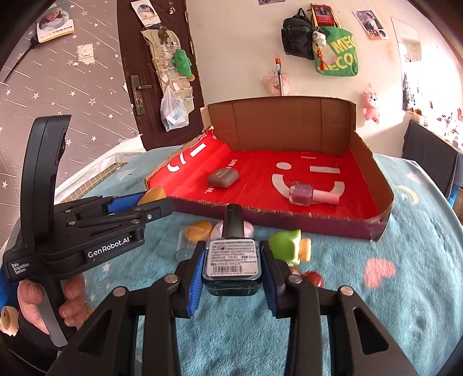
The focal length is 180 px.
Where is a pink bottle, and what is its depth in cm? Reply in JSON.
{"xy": [303, 195], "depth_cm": 24.1}
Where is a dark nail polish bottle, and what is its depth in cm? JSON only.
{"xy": [232, 269], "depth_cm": 9.3}
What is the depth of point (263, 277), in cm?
9.3
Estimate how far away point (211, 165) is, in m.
0.393
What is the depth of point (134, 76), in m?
0.719
